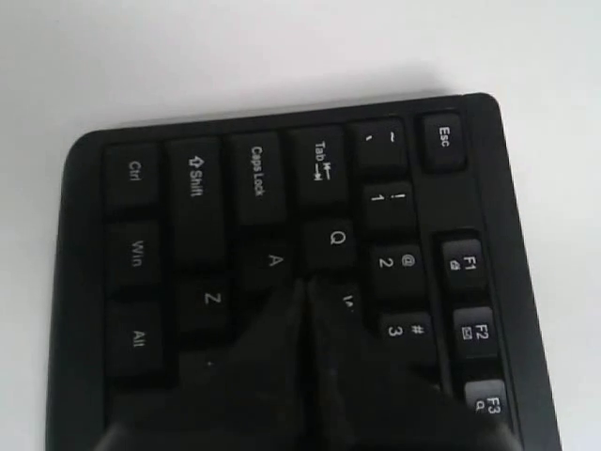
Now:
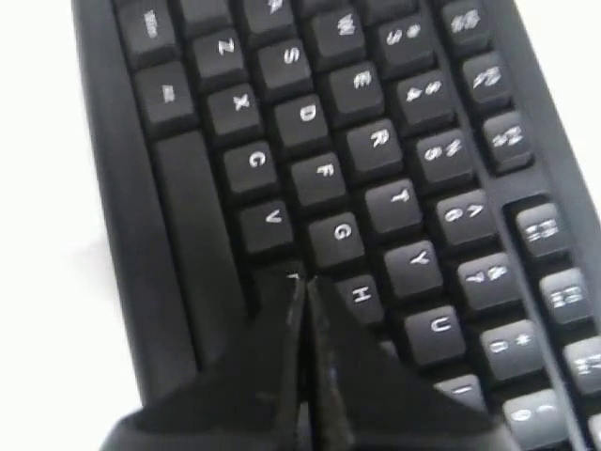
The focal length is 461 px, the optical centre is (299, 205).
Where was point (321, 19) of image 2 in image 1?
hidden
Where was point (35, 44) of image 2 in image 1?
[14, 216]
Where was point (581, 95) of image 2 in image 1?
[592, 396]
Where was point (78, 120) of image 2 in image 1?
[42, 315]
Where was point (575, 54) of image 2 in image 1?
[594, 346]
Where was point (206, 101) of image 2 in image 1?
[178, 355]
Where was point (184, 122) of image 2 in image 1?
[149, 374]
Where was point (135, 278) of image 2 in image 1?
out of view
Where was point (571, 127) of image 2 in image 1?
[573, 431]
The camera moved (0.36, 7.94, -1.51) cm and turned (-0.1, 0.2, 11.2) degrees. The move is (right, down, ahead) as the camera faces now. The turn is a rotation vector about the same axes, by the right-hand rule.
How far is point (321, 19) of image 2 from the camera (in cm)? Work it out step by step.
Same point in image 1: hidden, so can't triangulate
Depth by eye ≈ 14.5 cm
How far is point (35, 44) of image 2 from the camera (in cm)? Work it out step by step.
Same point in image 1: (14, 216)
Lens distortion: small
Corrected for the turn = (14, 216) rotated by (0.1, -0.2, -11.2) degrees = (19, 271)
Shift in y = 271 − 44 = 227 px
Pixels from centre = 271 − 205 = 66 px
Depth = (focal length × move down − pixels from centre × move ahead) / shift = (461 × 7.94 − 66 × (-1.51)) / 227 = (3660.34 − (-99.66)) / 227 = 3760 / 227 = 16.6 cm
